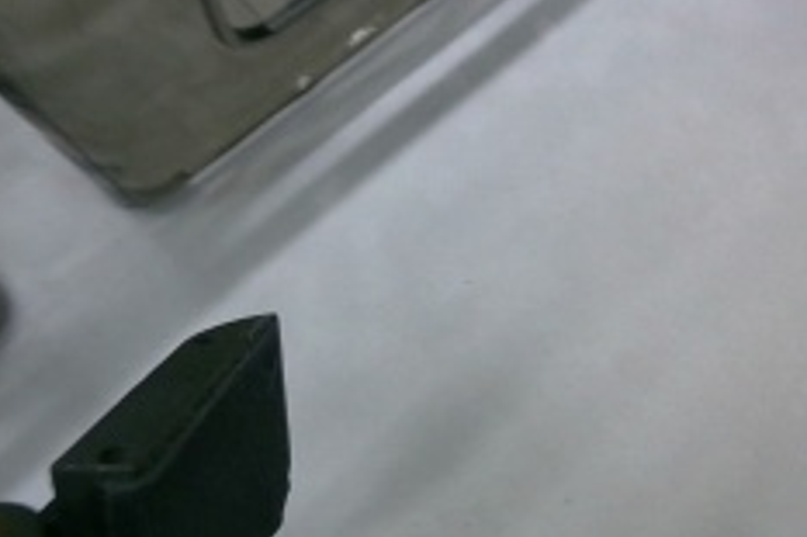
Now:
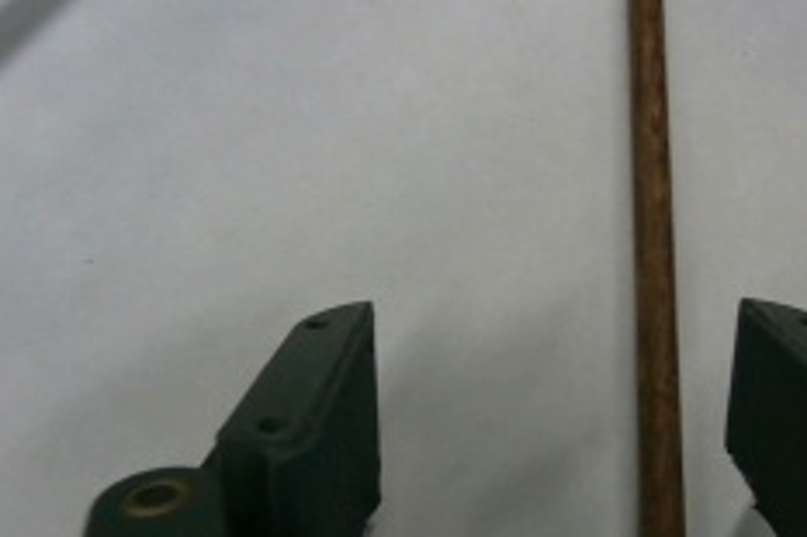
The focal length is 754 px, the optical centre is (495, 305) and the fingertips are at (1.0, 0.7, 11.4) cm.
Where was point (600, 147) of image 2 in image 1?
out of view
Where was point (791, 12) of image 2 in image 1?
out of view
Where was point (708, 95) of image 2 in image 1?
out of view
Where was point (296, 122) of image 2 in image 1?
[621, 202]
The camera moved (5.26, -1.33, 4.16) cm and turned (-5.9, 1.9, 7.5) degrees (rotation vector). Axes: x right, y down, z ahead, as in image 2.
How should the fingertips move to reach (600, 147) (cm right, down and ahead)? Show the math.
Same point in image 1: out of view, so can't triangulate
Estimated depth ≈ 13.3 cm
Right of the camera = (x − centre x) × depth ÷ focal length = (600 − 495) × 13.3 ÷ 754 = 1.9 cm
Down from the camera = (y − centre y) × depth ÷ focal length = (147 − 305) × 13.3 ÷ 754 = -2.8 cm
From the fingertips = (right, down, depth) − fingertips = (1.9, -2.8, 13.3) − (1.0, 0.7, 11.4) = (0.9, -3.5, 1.9) cm
Would the fingertips close on that exact spot? no
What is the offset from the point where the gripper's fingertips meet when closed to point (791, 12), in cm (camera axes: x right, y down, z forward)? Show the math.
Same point in image 1: out of view, so can't triangulate
Estimated depth ≈ 14.2 cm
Right of the camera = (x − centre x) × depth ÷ focal length = (791 − 495) × 14.2 ÷ 754 = 5.6 cm
Down from the camera = (y − centre y) × depth ÷ focal length = (12 − 305) × 14.2 ÷ 754 = -5.5 cm
From the fingertips = (right, down, depth) − fingertips = (5.6, -5.5, 14.2) − (1.0, 0.7, 11.4) = (4.6, -6.2, 2.8) cm
Would the fingertips close on that exact spot? no
